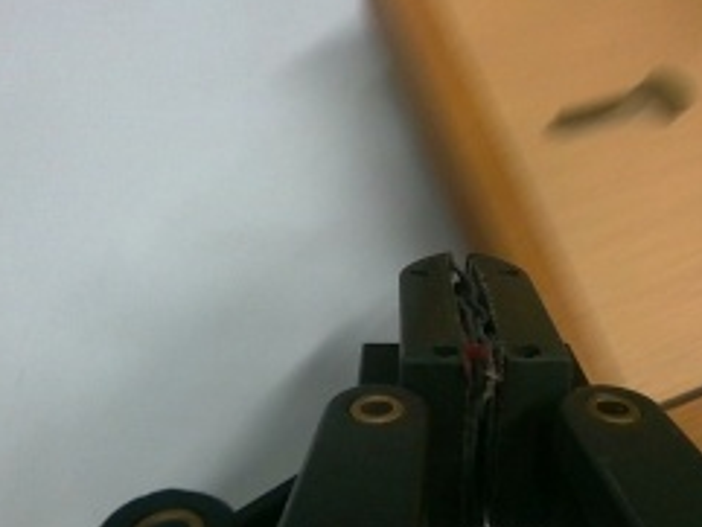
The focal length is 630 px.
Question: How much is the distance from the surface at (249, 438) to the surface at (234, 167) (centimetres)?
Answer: The distance is about 6.1 centimetres.

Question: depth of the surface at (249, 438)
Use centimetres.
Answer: 11.7 centimetres or so.

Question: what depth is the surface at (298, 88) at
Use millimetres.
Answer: About 156 millimetres from the camera.

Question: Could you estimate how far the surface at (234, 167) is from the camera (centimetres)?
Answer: I'd say 14.6 centimetres.

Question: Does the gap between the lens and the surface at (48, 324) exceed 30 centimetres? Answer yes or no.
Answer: No

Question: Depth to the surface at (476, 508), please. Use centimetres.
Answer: Its depth is about 7.0 centimetres.

